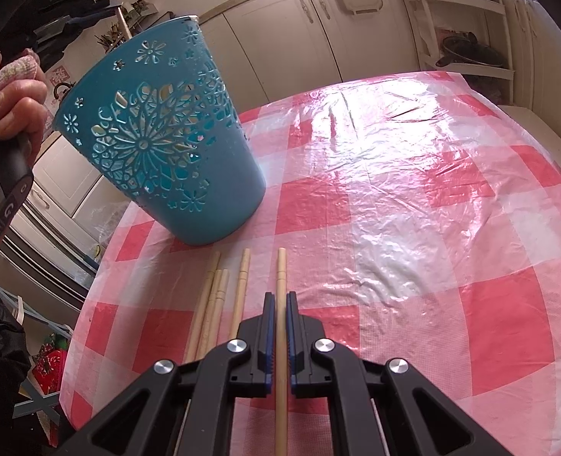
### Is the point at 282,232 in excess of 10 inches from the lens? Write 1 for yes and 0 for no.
0

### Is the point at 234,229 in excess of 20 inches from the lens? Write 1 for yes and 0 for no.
0

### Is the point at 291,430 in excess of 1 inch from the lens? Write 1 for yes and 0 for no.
1

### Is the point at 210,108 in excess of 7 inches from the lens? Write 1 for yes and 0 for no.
0

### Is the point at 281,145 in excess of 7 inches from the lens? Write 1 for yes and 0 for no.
1

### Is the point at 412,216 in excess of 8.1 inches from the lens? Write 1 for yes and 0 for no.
0

